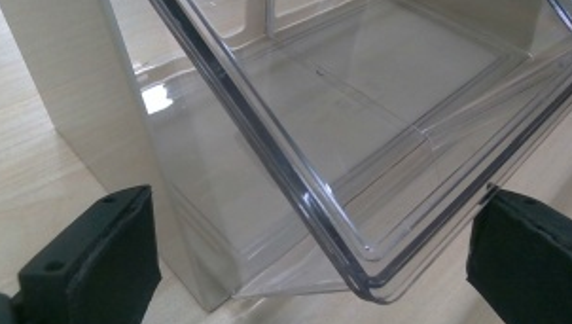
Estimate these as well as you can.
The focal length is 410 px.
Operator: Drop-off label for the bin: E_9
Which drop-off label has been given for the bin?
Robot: The bin's drop-off label is E_9.
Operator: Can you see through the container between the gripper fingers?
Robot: Yes, it's see-through.
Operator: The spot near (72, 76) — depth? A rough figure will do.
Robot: The spot near (72, 76) sits about 126 mm away.
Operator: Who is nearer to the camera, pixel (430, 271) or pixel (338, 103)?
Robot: Pixel (430, 271) is the nearer one.
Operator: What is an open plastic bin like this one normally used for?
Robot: Storing and organising small items.
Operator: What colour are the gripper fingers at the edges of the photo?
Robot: The gripper fingers are black.
